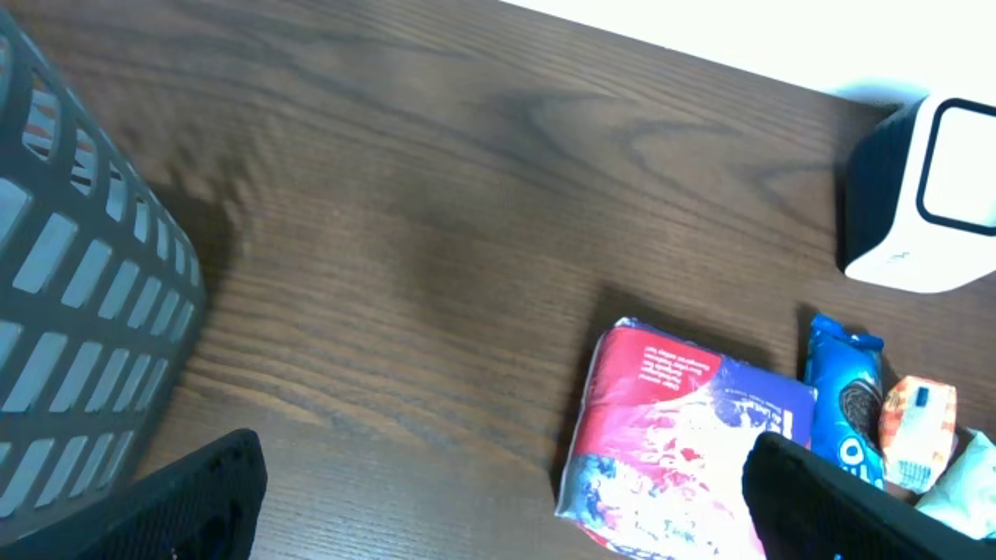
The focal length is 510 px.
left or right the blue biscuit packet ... right
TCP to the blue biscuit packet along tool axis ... 0.210 metres
